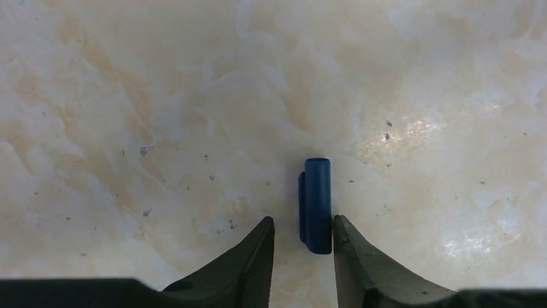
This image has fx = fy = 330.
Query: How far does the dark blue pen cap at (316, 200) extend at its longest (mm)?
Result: 42
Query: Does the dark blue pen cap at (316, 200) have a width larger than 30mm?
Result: No.
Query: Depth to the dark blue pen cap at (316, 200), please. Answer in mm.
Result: 140
